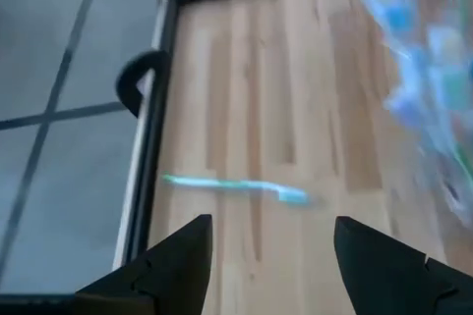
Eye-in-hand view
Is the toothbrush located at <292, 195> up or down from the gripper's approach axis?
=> down
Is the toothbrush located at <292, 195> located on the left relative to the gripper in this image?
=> nope
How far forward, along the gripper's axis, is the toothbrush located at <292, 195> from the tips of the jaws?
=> 0.232 m
